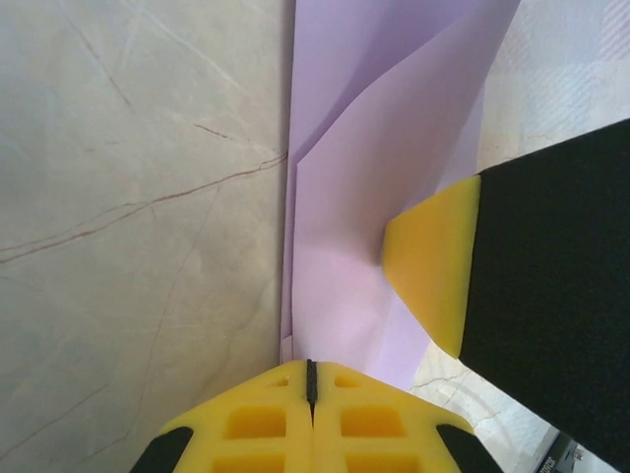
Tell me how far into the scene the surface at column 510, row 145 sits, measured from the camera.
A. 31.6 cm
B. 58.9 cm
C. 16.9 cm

C. 16.9 cm

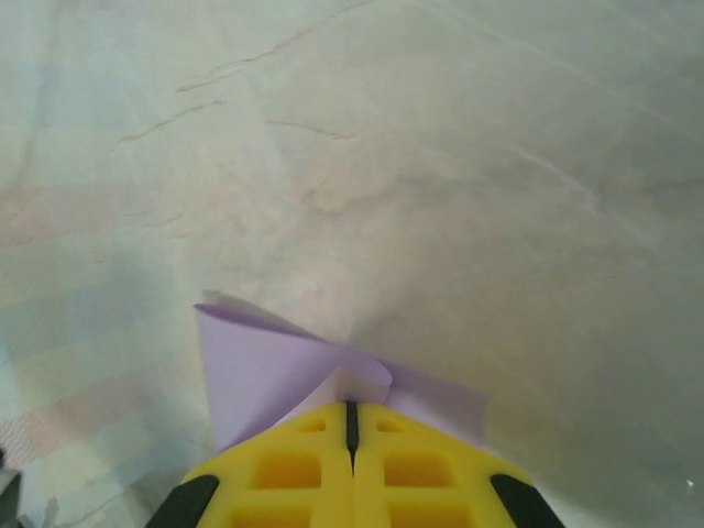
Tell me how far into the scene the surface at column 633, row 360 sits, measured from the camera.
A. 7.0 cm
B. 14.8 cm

A. 7.0 cm

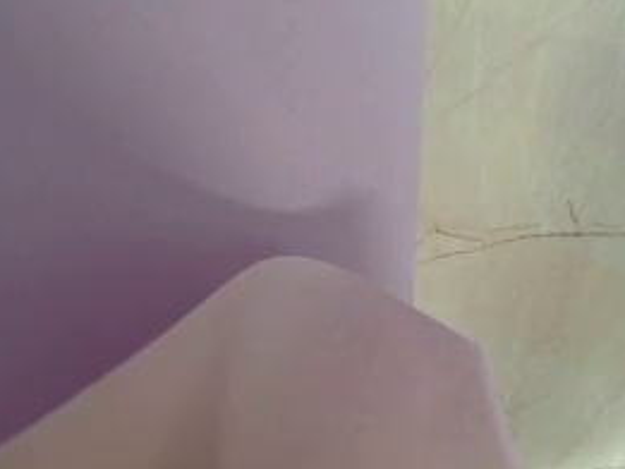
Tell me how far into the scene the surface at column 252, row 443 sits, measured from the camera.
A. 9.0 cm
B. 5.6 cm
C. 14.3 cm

A. 9.0 cm

